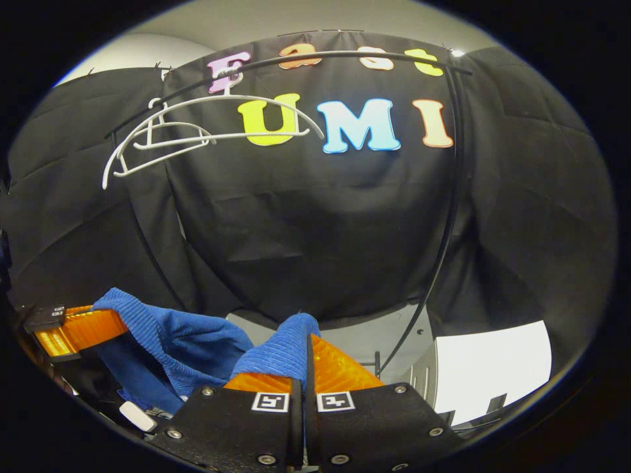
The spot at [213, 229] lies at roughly 1074 millimeters from the camera.
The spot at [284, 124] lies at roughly 911 millimeters from the camera.
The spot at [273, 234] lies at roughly 1052 millimeters from the camera.
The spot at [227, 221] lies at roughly 1052 millimeters from the camera.
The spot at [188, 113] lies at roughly 859 millimeters from the camera.
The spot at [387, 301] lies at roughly 1258 millimeters from the camera.
